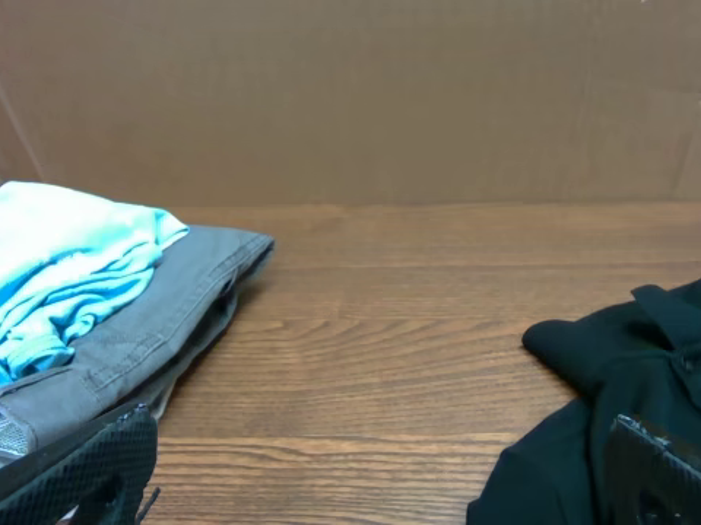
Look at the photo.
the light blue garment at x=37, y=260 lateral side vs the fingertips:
Left
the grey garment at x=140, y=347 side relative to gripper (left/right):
Left
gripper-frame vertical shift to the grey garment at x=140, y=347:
0.099m down
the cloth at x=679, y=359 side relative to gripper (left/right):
Right
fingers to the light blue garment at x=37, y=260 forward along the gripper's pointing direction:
0.205m
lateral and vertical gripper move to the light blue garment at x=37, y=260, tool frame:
0.227m left, 0.060m down
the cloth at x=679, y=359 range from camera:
0.319m
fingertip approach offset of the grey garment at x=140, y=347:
0.163m
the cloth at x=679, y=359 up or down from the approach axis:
Down
